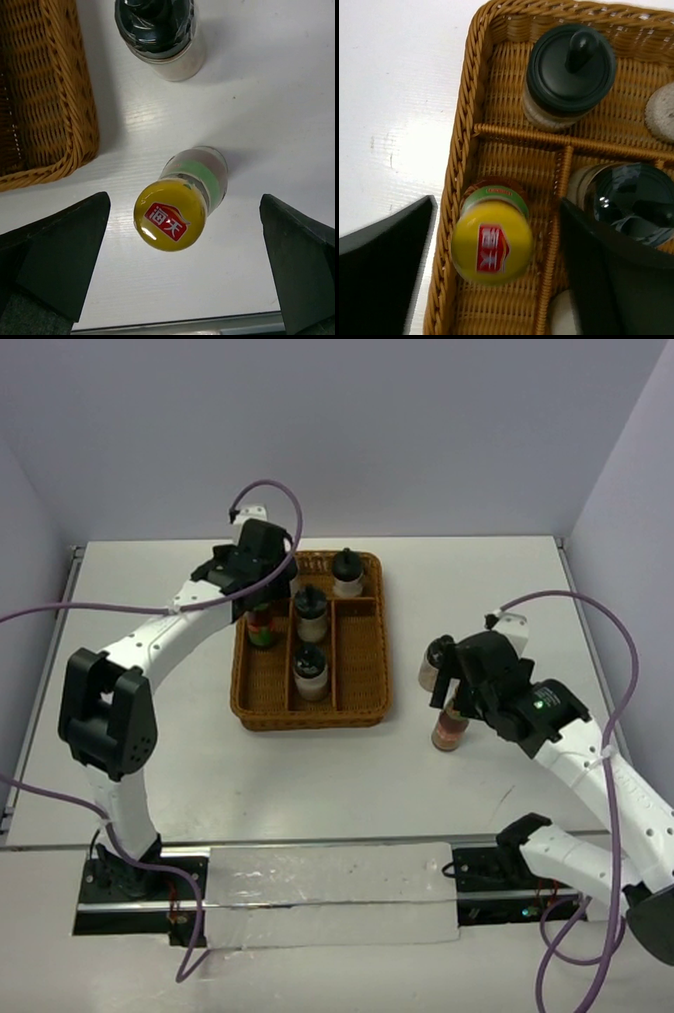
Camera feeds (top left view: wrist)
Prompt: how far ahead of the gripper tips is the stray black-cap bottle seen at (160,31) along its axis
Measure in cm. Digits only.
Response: 11.1

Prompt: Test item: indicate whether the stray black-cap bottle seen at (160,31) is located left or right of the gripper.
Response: left

